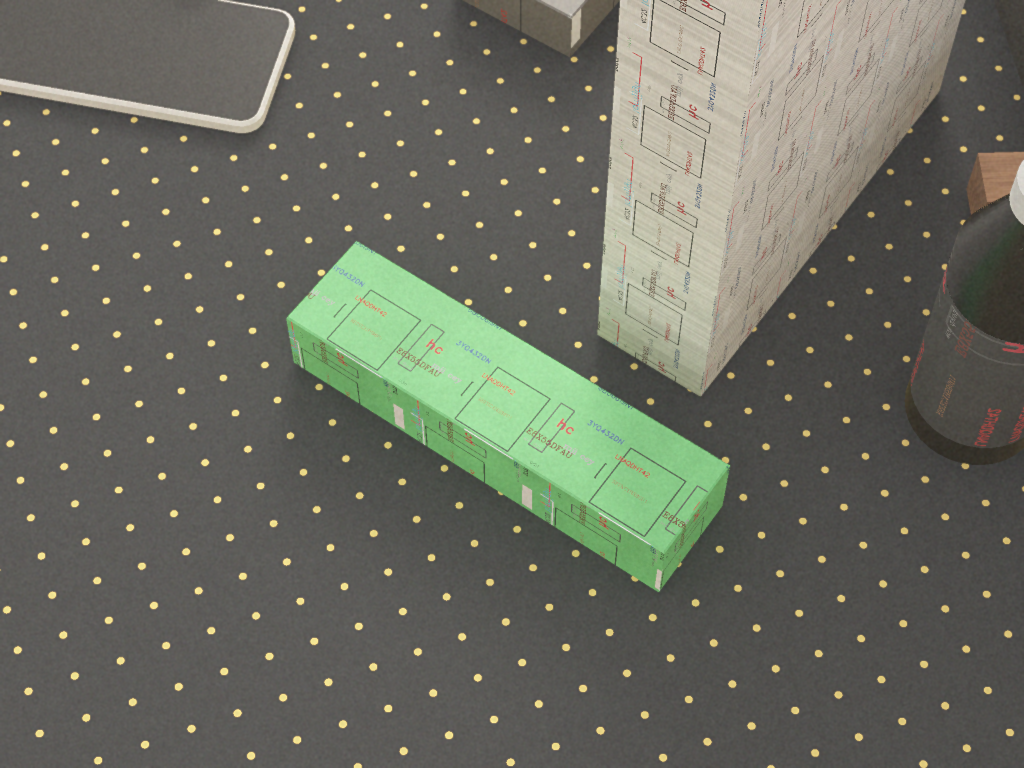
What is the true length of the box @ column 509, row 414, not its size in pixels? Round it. About 19 centimetres.
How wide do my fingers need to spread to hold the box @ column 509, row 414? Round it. About 6 centimetres.
